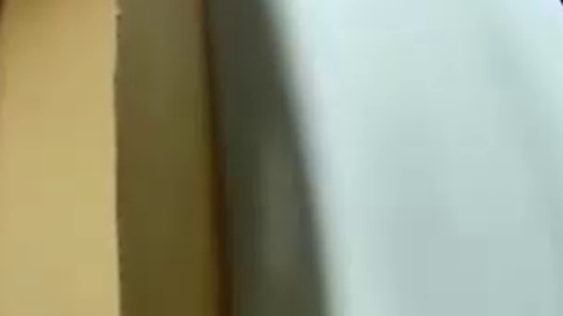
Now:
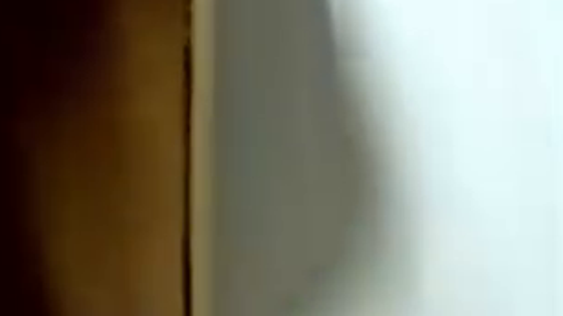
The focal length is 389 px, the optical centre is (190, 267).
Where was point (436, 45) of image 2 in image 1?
[412, 64]
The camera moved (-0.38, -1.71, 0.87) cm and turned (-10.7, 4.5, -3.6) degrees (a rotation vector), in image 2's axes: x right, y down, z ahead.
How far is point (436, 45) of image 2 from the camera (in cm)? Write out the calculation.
In image 1: (412, 64)
Lens distortion: too large to triangulate
Depth by eye ≈ 10.3 cm
